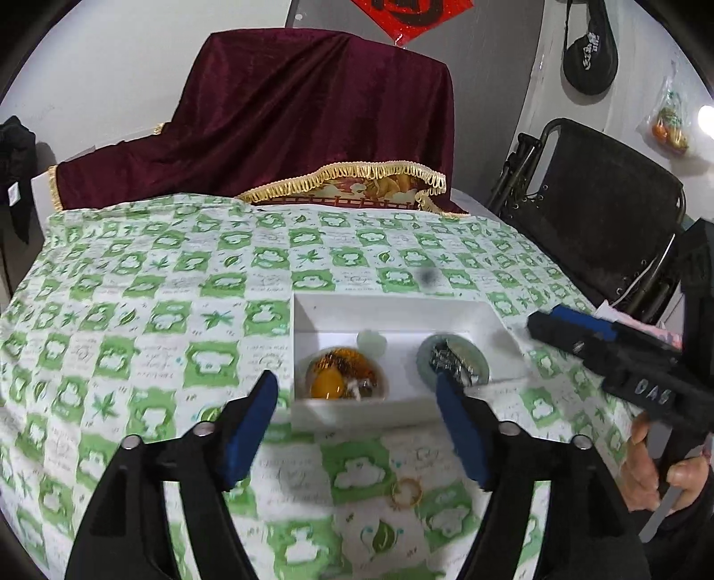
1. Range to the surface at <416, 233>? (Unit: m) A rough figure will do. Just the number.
0.42
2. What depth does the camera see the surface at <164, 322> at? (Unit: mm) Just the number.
199
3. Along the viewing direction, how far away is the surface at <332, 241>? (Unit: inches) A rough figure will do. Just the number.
14
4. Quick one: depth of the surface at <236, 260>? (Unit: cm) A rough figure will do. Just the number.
29
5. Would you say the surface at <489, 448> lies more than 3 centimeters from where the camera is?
yep
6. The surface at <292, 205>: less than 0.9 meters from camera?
yep
